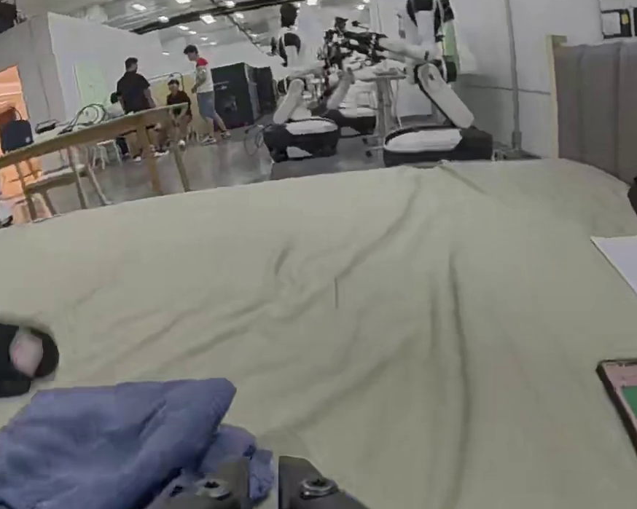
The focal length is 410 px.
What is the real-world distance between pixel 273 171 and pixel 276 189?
2.689 meters

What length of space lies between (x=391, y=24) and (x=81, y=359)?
5.993 meters

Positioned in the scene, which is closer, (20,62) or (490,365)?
(490,365)

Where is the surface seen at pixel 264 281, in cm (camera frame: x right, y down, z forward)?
(-7.5, 3.7, 56.6)

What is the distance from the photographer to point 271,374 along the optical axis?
37.7 centimetres

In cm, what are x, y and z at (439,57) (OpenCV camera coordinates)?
(75.6, -119.4, 228.6)

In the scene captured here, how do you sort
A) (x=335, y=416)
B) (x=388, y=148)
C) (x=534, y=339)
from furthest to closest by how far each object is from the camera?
(x=388, y=148) → (x=534, y=339) → (x=335, y=416)

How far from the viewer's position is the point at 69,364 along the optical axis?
410 mm

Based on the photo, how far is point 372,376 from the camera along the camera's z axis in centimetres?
36.0

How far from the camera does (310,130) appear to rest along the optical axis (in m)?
3.777

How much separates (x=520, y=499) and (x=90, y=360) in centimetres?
44.9

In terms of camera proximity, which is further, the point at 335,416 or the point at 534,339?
the point at 534,339

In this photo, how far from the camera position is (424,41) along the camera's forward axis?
7.269 feet

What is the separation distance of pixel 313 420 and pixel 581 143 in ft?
3.501

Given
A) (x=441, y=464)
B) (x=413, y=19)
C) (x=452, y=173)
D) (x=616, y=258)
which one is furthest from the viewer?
(x=413, y=19)

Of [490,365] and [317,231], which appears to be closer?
[490,365]

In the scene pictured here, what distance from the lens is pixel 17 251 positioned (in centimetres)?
91.6

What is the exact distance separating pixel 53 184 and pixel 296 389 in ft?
10.669

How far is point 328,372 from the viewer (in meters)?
0.374

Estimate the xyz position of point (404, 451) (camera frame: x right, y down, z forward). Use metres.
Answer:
(0.067, 0.143, 0.279)

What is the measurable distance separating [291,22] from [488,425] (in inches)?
157.80

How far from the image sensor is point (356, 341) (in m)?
0.415

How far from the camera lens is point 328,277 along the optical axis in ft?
1.821
